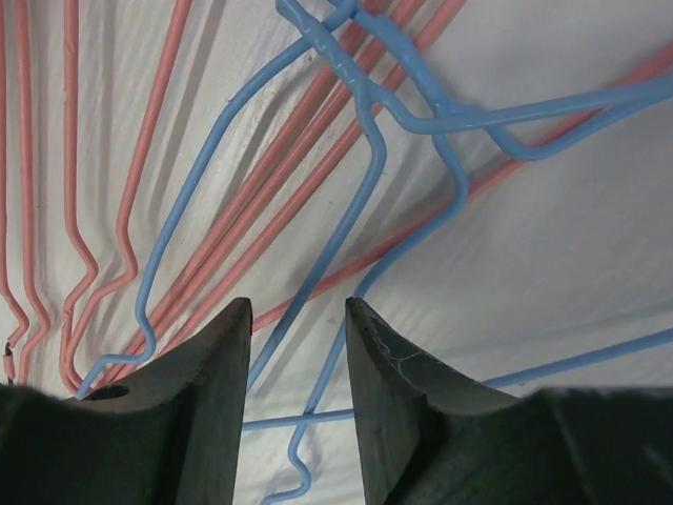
Input: please estimate depth for the spot at pixel x=627, y=26
Report lengths in inches. Reply in plain English.
Output: It's roughly 4.8 in from the lens.
Input: I want the one farther from the camera, the spot at pixel x=373, y=378 or the spot at pixel x=269, y=106. Reply in plain English.
Output: The spot at pixel x=269, y=106, I'd say.
Input: How far from the camera would you say the spot at pixel x=251, y=416 is, in inches? Reply in plain English.
Output: Approximately 7.7 in.
